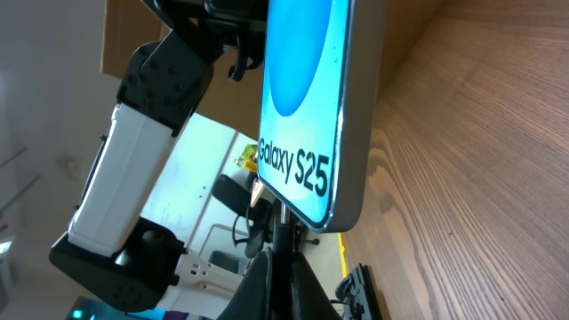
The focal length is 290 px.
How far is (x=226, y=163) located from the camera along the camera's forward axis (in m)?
2.784

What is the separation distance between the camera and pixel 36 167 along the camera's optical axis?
275.9 centimetres

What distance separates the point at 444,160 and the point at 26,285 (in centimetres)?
461.2

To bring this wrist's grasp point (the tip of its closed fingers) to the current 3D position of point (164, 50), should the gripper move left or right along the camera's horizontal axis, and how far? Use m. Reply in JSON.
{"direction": "left", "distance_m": 0.093}

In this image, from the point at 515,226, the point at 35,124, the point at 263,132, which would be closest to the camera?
the point at 263,132

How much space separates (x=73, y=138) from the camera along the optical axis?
263.1cm

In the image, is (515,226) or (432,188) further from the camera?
(432,188)

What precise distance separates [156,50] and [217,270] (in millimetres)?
289

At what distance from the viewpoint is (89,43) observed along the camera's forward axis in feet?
7.318

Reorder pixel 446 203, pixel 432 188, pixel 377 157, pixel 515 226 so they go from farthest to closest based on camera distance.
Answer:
pixel 377 157
pixel 432 188
pixel 446 203
pixel 515 226

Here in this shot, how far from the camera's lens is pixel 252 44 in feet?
0.705

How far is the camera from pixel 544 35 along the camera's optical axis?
0.399 meters

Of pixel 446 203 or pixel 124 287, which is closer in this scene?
pixel 124 287

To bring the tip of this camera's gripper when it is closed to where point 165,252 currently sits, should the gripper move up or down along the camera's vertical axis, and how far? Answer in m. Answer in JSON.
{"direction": "down", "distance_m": 0.083}

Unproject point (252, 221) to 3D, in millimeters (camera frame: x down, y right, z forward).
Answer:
(587, -278, 2718)

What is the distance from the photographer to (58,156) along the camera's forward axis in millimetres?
2720

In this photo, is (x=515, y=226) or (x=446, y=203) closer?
(x=515, y=226)

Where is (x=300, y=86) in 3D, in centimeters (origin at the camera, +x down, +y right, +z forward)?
(-1.8, 0.5, 7.3)

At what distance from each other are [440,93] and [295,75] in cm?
57.3

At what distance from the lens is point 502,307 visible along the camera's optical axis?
0.324 metres

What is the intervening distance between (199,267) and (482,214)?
0.385 meters

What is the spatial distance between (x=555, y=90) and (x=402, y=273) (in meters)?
0.334

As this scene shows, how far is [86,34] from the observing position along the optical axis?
7.213 feet

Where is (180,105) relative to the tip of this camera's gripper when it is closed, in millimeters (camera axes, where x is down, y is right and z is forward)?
(-82, -88, 155)

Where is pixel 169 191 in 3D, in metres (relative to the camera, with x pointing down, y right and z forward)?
(0.325, -1.137, 2.917)

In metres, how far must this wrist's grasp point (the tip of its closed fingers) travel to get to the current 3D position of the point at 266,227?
2.498

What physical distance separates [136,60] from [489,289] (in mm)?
451
